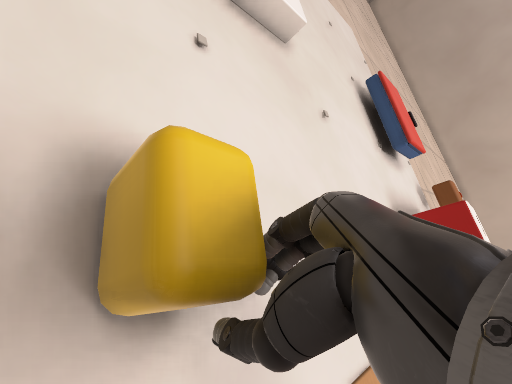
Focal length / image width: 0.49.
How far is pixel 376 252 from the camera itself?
65 mm

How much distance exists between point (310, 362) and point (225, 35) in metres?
0.370

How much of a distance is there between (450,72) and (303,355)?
263.7cm

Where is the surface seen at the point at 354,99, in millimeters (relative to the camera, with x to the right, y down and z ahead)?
(252, -237, 664)

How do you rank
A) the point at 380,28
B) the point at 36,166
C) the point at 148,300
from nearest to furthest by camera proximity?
the point at 148,300 < the point at 36,166 < the point at 380,28

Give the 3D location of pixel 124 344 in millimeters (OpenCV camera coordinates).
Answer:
(-69, 80, 135)

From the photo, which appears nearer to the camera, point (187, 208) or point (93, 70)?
point (187, 208)

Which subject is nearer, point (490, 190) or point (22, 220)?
point (22, 220)

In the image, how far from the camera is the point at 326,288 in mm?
72

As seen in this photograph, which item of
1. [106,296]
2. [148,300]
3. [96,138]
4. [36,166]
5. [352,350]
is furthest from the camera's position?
[352,350]

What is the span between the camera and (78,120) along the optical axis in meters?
0.162

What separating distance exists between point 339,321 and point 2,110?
186mm

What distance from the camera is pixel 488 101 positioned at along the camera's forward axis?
1841 millimetres

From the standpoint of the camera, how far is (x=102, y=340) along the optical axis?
0.130 meters

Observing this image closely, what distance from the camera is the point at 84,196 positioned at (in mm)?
148

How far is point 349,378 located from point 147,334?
0.685 ft

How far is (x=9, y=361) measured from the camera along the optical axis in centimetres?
10.6

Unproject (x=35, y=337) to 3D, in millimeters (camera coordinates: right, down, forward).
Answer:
(-97, 64, 114)

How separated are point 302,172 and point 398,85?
173.8 centimetres

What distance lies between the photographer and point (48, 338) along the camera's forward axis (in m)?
0.117

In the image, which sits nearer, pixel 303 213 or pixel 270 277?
pixel 303 213

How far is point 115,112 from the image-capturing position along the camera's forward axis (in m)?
0.181

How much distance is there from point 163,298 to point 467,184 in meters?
2.381
